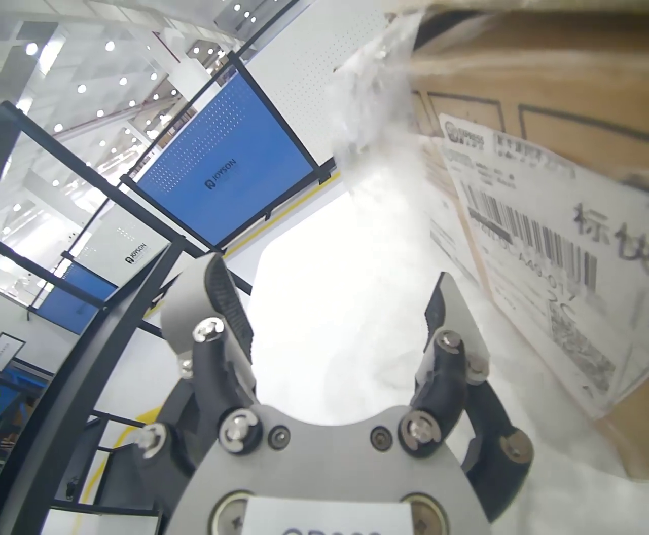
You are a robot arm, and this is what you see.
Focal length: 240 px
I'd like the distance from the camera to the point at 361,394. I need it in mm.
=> 186 mm
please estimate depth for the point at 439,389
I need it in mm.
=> 72 mm
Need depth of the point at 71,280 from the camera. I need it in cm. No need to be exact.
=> 282 cm
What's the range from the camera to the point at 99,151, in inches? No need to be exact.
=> 161 in
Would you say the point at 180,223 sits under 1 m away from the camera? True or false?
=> False
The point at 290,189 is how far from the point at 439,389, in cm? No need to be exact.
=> 256 cm
